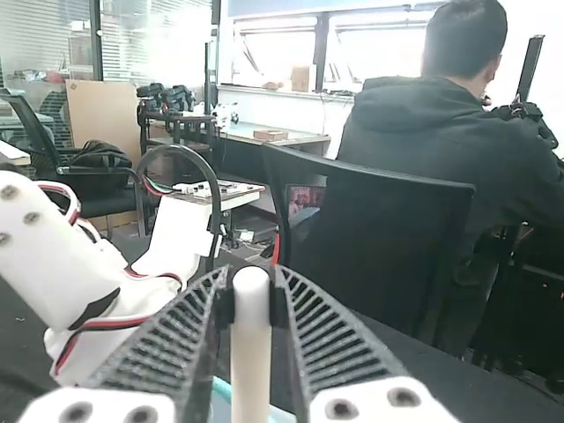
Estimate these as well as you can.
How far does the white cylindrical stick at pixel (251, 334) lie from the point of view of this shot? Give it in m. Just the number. 0.128
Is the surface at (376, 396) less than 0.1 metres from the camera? Yes.
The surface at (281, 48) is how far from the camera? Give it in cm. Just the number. 281.6
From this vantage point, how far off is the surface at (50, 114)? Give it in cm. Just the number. 243.4
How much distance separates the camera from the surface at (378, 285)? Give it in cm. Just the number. 71.6
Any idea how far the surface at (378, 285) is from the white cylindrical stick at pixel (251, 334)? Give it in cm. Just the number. 62.6
